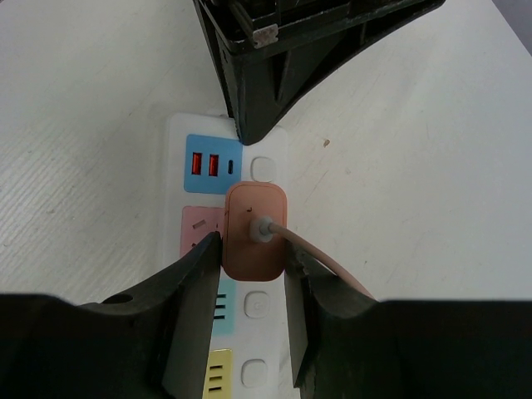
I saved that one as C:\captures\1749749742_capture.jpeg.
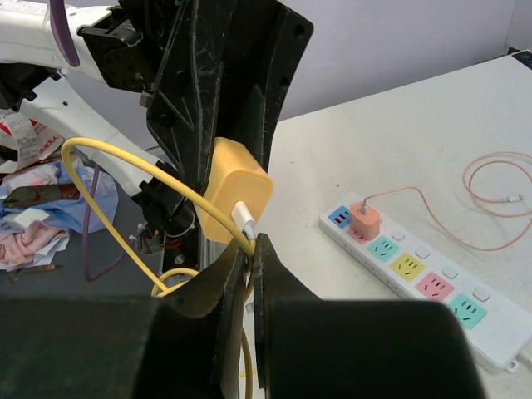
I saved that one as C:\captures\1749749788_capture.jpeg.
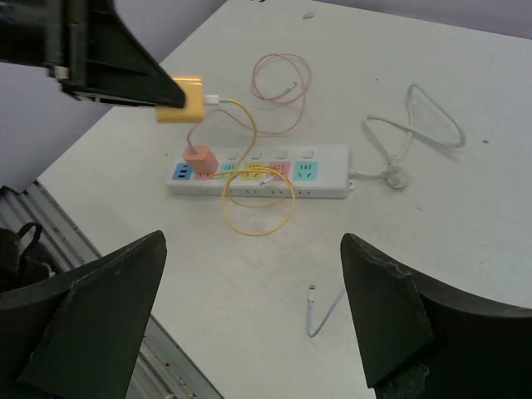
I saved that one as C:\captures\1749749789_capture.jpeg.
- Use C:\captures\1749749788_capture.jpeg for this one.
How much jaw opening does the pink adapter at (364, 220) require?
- My estimate is 5.2 cm.
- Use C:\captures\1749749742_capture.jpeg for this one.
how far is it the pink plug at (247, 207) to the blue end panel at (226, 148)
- Straight line: 6.7 cm.
